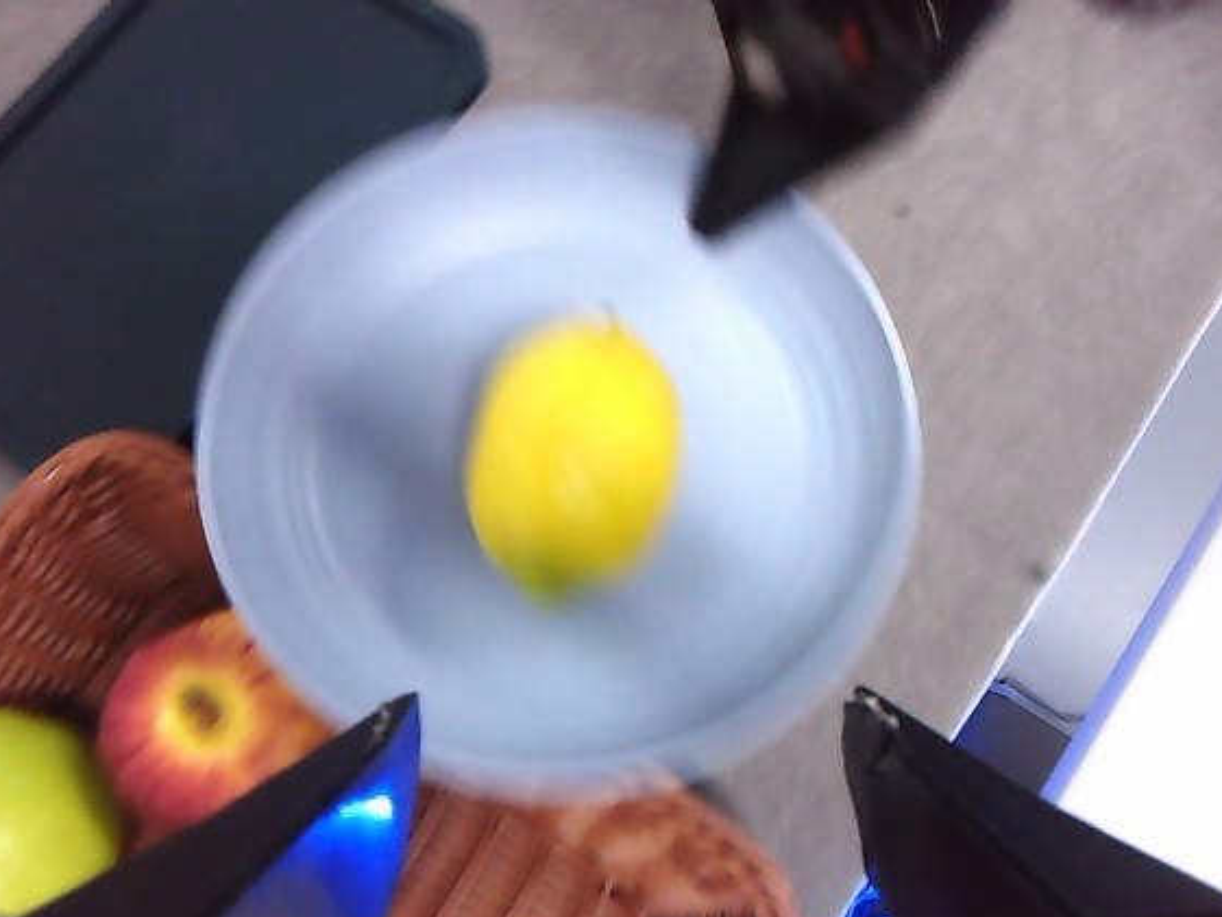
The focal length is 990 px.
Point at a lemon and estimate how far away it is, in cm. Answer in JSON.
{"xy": [578, 425], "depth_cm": 24.4}
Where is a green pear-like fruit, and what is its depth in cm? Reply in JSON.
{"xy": [20, 826], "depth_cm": 29.8}
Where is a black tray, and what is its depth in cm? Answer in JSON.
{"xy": [88, 238], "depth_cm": 42.1}
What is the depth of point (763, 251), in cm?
28.6
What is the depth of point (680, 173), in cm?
28.2
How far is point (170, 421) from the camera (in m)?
0.399
